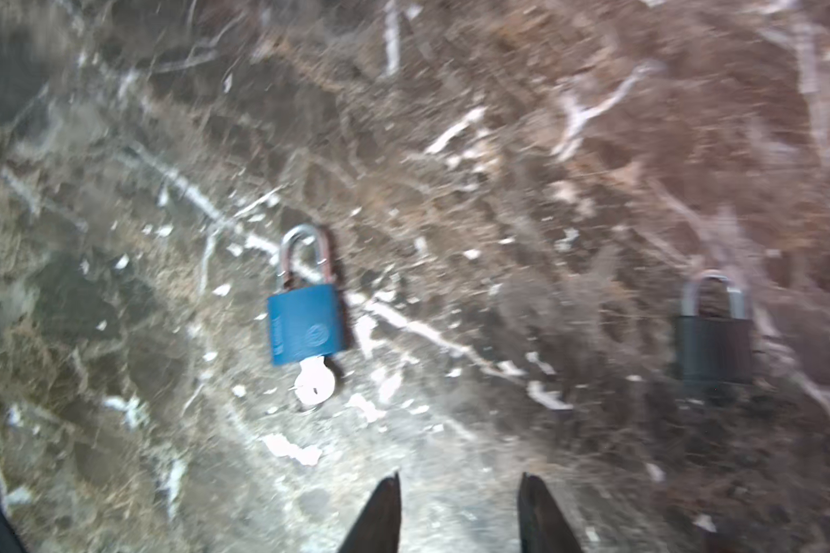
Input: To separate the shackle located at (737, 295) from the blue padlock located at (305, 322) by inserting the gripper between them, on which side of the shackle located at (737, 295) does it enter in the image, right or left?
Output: left
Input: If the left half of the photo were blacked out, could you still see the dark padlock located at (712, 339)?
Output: yes
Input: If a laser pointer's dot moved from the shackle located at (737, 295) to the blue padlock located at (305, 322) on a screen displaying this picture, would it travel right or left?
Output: left
